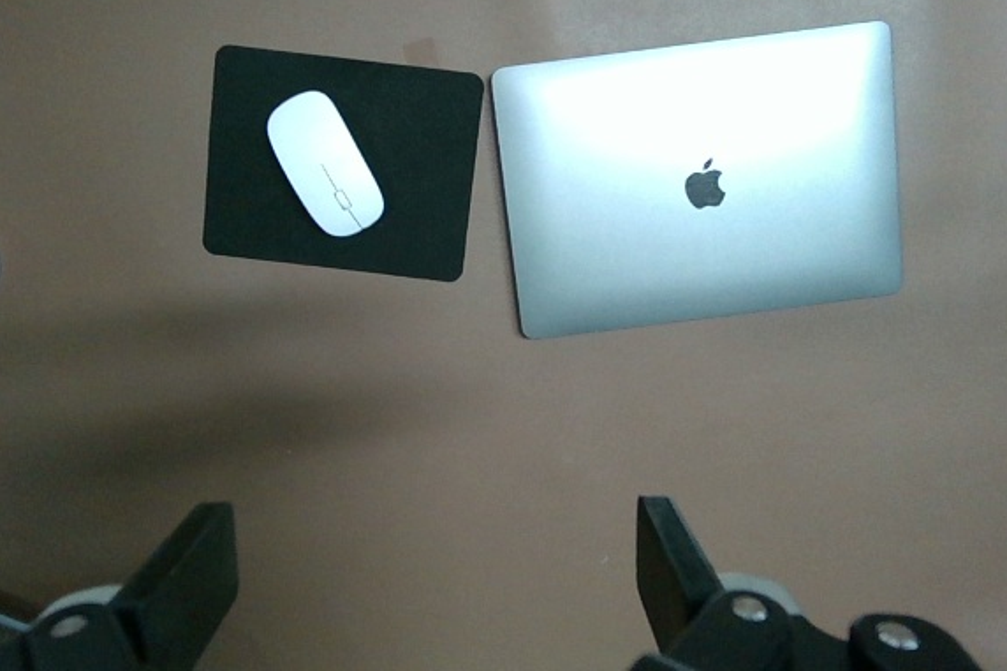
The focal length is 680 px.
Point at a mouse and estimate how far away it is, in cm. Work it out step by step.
Position in the image: (314, 147)
Endpoints: (288, 98), (359, 231)
Size in the image = sqrt((359 - 288)^2 + (231 - 98)^2) = 151 px
Physical size ≈ 11.1 cm
Depth = focal length * physical size / size in the image = 680 * 11.1 / 151 = 50.0 cm
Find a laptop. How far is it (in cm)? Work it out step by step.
Position in the image: (706, 178)
Endpoints: (505, 205), (895, 156)
Size in the image = sqrt((895 - 505)^2 + (205 - 156)^2) = 393 px
Physical size ≈ 30.3 cm
Depth = focal length * physical size / size in the image = 680 * 30.3 / 393 = 52.4 cm
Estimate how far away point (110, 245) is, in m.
0.54
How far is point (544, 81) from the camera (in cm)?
51.4
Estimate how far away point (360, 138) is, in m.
0.52
